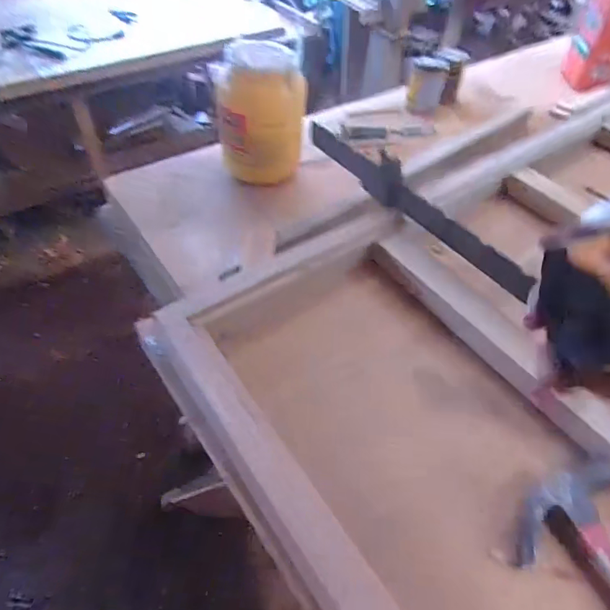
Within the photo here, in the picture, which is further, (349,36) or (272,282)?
(349,36)

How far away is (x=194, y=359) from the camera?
0.471 metres

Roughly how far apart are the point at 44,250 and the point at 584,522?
8.746 feet

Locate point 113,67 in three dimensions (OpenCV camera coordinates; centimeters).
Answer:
(-85.4, -105.6, 207.4)

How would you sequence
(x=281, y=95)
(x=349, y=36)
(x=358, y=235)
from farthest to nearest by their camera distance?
(x=349, y=36), (x=281, y=95), (x=358, y=235)

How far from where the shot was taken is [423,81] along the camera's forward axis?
3.664 ft

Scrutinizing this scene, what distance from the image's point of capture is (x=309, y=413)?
0.504 m

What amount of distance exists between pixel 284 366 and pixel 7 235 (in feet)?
7.835

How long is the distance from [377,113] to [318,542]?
1.096m

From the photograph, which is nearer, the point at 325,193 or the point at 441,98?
the point at 325,193

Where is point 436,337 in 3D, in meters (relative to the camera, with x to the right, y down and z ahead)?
(0.156, 0.039, 0.552)

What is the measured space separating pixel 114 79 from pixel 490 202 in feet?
6.515

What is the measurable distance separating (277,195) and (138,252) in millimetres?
297

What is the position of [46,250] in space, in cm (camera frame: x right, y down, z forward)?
(-137.3, -28.8, 247.2)

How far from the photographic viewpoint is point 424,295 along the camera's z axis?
57.3 centimetres

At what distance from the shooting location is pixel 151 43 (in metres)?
2.261

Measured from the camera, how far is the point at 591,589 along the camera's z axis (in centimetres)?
39.2

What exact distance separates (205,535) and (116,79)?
6.377ft

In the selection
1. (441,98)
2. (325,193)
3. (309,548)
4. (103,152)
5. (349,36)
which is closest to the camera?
(309,548)

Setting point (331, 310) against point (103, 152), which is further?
point (103, 152)

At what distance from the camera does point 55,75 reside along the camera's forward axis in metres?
1.871

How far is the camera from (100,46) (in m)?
2.081

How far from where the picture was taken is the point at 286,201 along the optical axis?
925 mm
